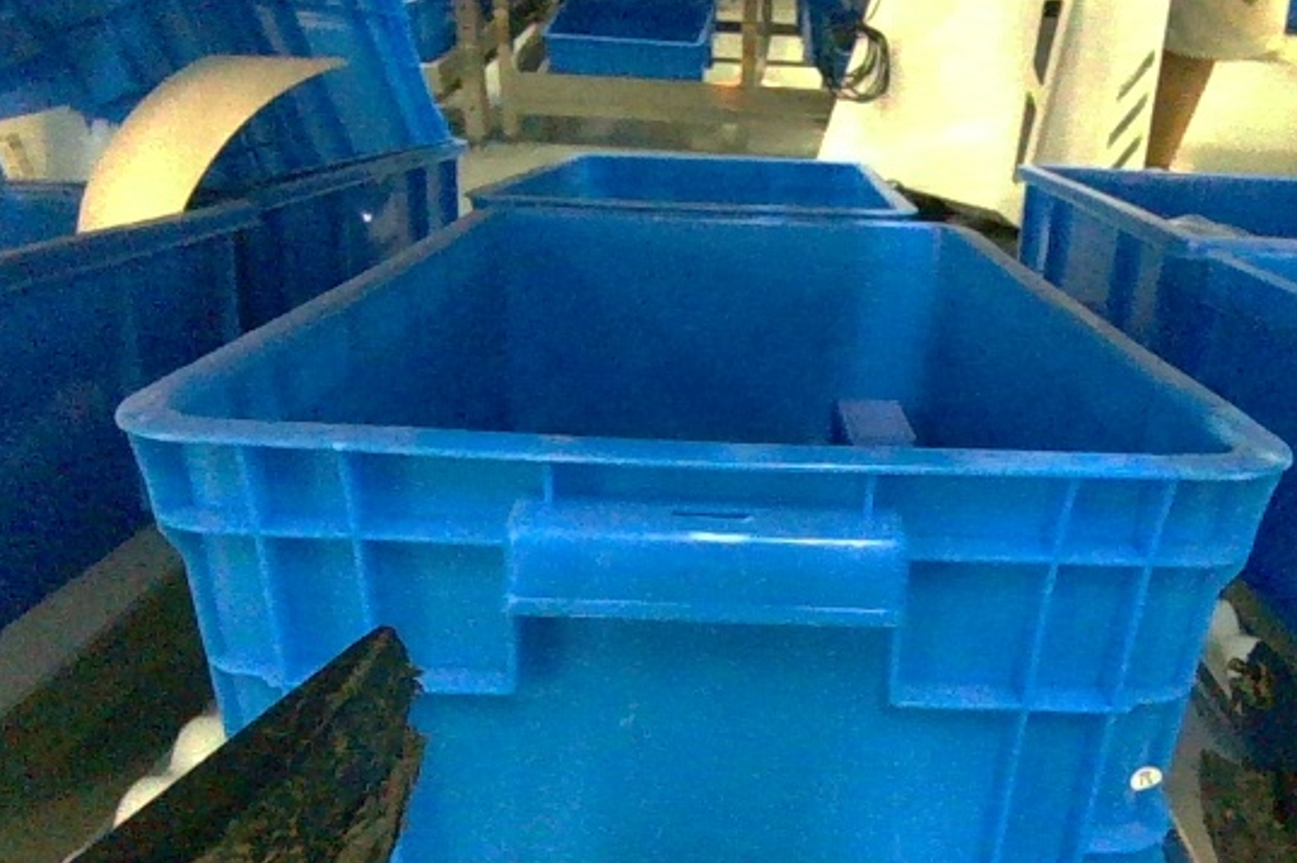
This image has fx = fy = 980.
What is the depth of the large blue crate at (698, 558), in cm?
26.9
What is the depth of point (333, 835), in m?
0.083
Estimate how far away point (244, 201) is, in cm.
61.2
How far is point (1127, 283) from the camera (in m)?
0.735
